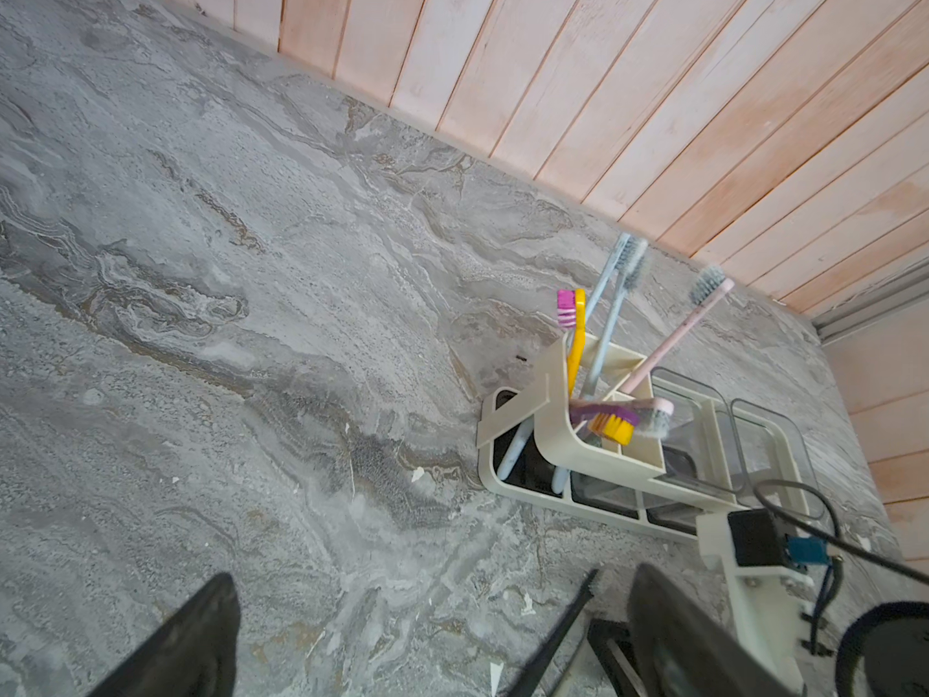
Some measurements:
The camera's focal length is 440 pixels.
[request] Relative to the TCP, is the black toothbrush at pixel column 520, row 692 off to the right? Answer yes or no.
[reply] Yes
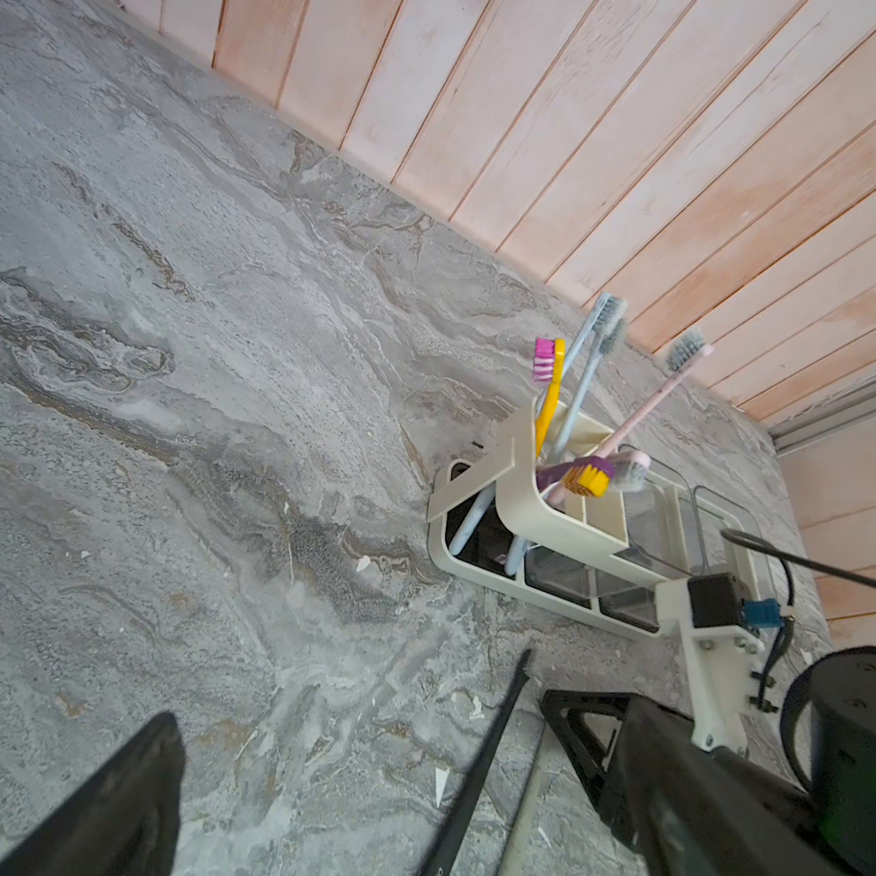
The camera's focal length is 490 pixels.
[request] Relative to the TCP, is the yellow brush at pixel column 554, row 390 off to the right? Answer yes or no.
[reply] Yes
